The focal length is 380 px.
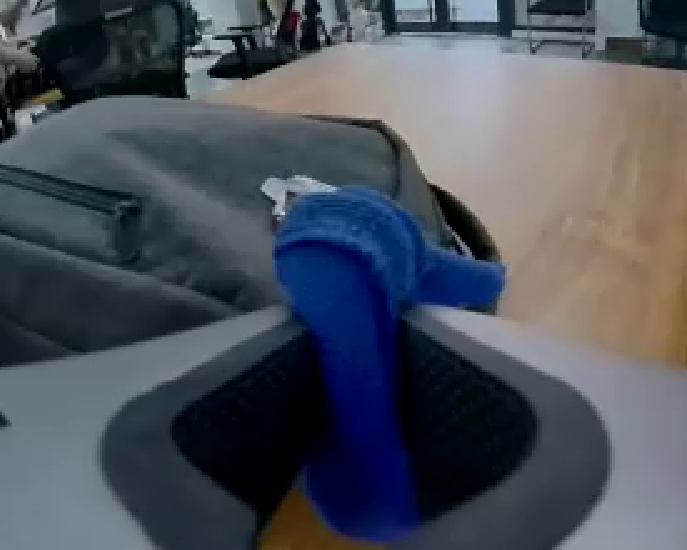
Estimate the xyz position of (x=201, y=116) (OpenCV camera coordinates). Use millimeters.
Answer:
(-113, -115, 263)

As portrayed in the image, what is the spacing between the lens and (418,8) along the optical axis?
3552 millimetres

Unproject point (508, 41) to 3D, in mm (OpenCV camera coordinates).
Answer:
(1675, -2179, 3009)

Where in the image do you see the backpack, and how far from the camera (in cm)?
(141, 216), 18.9 cm

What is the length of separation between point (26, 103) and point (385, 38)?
382.2cm

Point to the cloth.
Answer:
[358, 328]

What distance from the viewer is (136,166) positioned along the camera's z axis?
0.204m

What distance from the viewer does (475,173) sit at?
0.368 metres

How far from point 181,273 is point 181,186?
6.3 centimetres

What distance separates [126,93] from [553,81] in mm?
1267

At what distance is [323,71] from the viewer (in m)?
0.725

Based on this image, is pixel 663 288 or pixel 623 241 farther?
pixel 623 241

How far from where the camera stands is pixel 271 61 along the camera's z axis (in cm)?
202.7

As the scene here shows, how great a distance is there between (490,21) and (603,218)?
4.022 metres

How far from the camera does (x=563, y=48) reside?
2.643 metres

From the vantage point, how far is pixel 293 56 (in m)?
2.071

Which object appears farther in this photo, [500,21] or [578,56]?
[500,21]

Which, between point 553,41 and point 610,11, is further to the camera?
point 553,41

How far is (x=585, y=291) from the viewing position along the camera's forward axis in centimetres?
24.7
